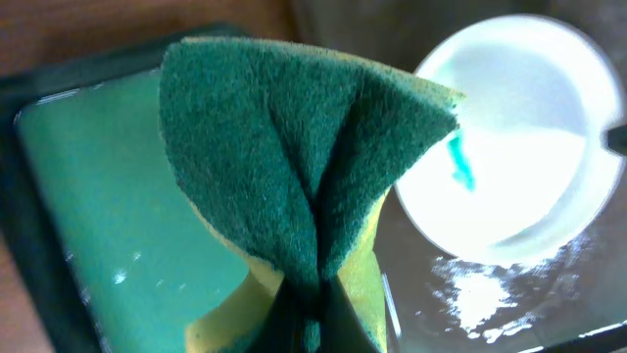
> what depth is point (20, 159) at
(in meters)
approx. 0.222 meters
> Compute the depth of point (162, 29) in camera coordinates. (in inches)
approx. 9.2 inches
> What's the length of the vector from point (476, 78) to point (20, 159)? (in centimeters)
approx. 34.4 centimeters
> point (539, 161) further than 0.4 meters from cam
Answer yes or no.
no
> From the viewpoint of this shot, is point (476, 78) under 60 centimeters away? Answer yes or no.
yes
